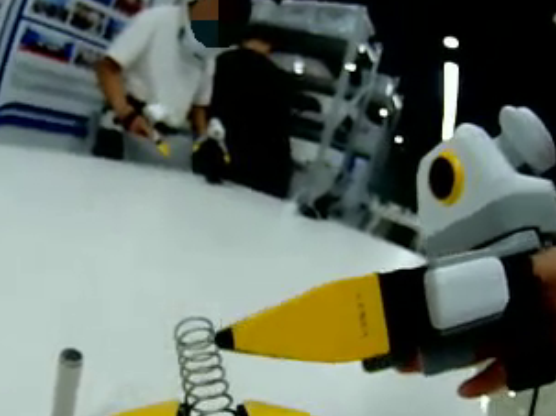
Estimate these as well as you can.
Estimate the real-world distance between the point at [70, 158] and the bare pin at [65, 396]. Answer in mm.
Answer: ~1047 millimetres
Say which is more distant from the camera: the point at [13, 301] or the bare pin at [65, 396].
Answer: The point at [13, 301] lies farther out.
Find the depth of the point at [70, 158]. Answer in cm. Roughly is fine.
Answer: Estimated at 103 centimetres.
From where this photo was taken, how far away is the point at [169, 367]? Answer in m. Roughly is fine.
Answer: 0.27 metres or so.
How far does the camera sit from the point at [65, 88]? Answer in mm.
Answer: It's 2120 millimetres away.
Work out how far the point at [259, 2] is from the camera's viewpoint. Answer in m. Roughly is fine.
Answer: Somewhere near 2.52 metres.
